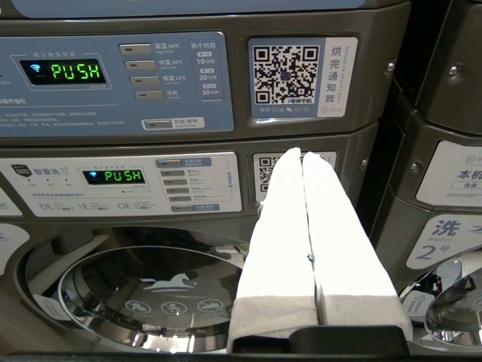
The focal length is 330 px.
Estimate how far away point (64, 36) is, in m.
0.276
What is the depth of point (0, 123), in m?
0.338
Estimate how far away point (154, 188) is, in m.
0.407
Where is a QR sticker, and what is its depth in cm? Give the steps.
Pixel: (285, 63)
Edge pixels: (254, 74), (317, 74)
Apparent size = 317 - 254 = 63 px
Actual size ≈ 6.0 cm
Distance = focal length × actual size / apparent size = 330 × 6.0 / 63 = 31.4 cm
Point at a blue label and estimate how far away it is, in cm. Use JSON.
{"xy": [51, 86], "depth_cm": 30.7}
